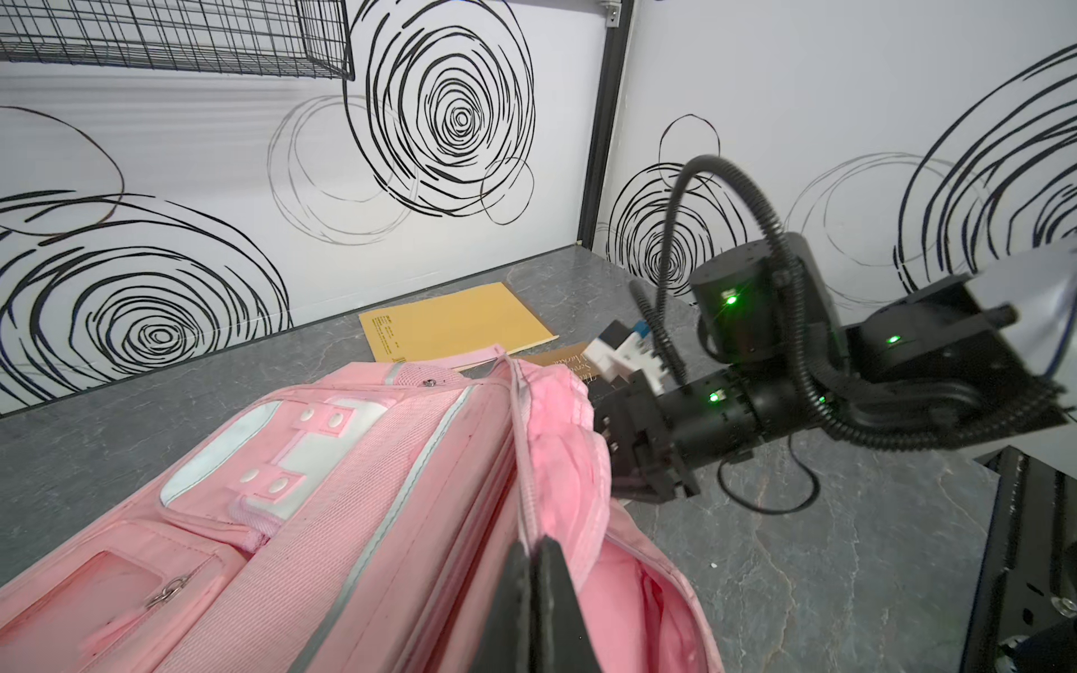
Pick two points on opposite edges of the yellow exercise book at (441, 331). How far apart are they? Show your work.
True span ≈ 24.5 cm
Endpoints: (371, 347), (531, 311)
Span in the image = √((531 − 371)² + (347 − 311)²) = 164 px
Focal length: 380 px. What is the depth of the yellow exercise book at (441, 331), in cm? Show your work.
Depth = focal length × true span ÷ span in the image = 380 × 24.5 ÷ 164 = 56.8 cm
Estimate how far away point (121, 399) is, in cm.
42.9
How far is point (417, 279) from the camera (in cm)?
68.4
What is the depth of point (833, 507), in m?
0.39
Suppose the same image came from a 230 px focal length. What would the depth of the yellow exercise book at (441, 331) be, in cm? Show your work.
Depth = focal length × true span ÷ span in the image = 230 × 24.5 ÷ 164 = 34.4 cm
